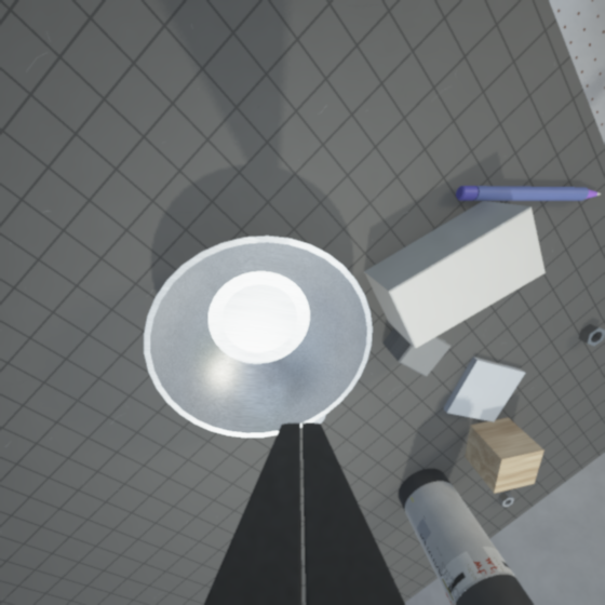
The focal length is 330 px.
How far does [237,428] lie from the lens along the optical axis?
0.688 ft

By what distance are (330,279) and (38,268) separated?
6.76 inches

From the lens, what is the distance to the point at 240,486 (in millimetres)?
286

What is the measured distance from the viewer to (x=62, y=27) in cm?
15.6

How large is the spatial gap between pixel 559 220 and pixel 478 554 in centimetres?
26.1

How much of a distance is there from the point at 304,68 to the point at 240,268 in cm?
11.7

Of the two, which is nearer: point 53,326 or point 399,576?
point 53,326

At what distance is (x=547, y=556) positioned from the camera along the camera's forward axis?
0.569 m

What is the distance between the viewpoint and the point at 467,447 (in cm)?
32.2

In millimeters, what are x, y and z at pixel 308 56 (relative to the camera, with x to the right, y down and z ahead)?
(3, -133, 179)

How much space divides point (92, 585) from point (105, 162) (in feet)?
1.183

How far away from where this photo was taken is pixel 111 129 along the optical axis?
0.174 metres

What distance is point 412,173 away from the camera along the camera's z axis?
0.213 m

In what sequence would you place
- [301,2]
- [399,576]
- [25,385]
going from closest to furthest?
1. [301,2]
2. [25,385]
3. [399,576]

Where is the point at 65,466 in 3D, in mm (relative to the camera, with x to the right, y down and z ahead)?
(-177, 122, 245)

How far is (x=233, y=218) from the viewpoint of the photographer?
20.2 cm

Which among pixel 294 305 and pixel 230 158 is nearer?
pixel 230 158
